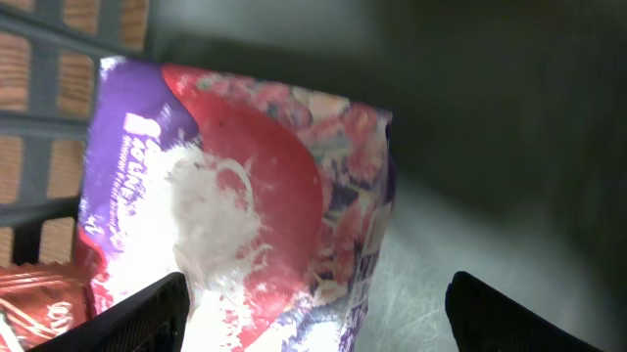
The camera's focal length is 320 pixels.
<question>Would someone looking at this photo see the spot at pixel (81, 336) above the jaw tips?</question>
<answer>No.</answer>
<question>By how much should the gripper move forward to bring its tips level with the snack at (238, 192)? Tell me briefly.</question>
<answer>Looks like 2.1 cm.</answer>
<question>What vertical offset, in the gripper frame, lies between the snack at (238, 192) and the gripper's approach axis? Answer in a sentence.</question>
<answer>Go 2.2 cm up.</answer>
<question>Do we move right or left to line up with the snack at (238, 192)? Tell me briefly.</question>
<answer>Going by the photo, left.</answer>
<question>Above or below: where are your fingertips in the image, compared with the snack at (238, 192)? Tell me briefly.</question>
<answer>The fingertips appear below the snack at (238, 192) in the image.</answer>
